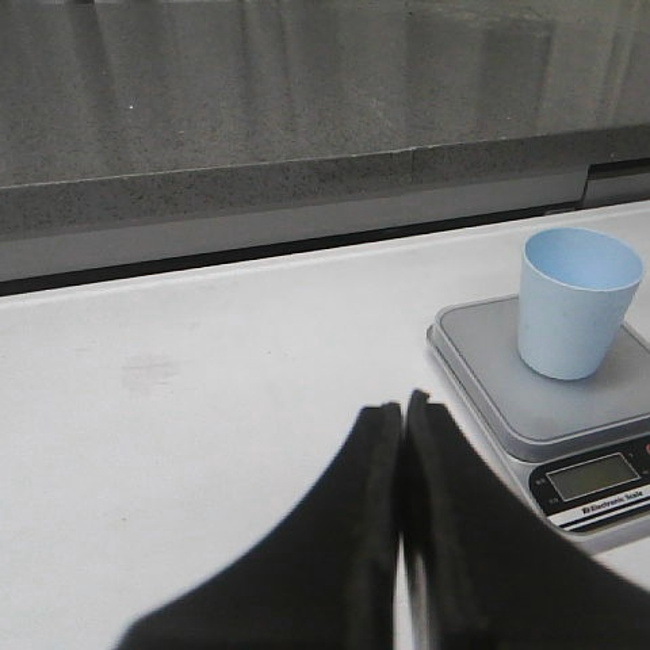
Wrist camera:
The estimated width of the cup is 0.066 m.
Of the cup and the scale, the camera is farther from the scale.
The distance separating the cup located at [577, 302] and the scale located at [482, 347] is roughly 0.095 m.
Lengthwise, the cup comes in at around 0.102 m.
